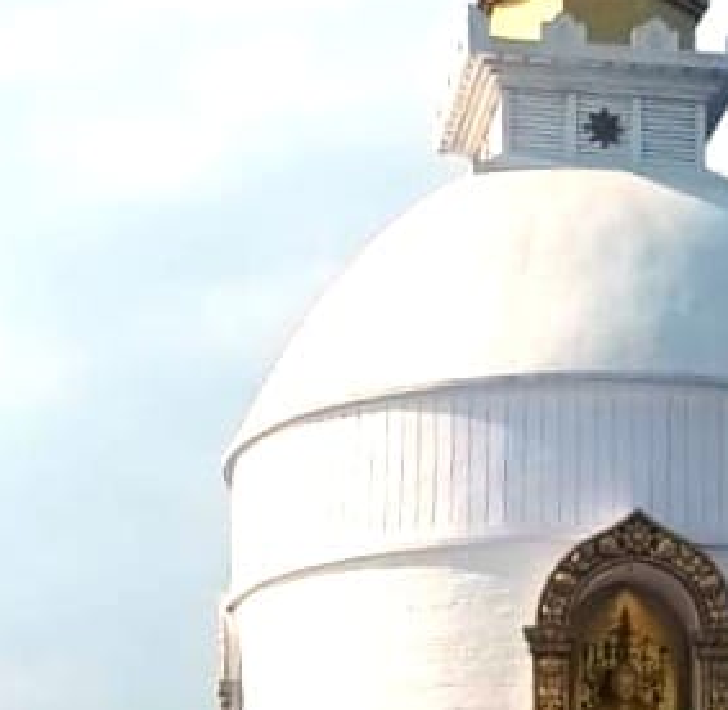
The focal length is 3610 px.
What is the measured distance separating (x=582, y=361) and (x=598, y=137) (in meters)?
4.48

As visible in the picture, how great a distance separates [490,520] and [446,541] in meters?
0.49

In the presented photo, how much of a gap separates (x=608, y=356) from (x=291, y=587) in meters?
4.10

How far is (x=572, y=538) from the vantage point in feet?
117

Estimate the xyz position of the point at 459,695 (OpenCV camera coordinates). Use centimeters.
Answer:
(93, 335, 3549)

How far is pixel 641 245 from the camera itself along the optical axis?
37.7 m

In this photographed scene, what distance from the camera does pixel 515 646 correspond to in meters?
35.5

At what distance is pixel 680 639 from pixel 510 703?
6.09ft

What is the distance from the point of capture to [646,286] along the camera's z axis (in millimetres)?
37263

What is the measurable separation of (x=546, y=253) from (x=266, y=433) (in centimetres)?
357

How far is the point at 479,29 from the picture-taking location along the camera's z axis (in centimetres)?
4051

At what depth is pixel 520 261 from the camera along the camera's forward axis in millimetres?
37691

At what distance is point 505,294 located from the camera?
37.4m

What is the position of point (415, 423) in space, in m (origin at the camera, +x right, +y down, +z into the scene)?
(0.52, 0.69, 36.72)

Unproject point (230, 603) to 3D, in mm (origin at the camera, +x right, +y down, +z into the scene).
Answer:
(-1441, 2674, 39006)

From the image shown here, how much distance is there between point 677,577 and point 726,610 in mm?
594

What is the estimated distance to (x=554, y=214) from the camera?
126 ft

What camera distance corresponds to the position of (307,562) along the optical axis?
37131 millimetres
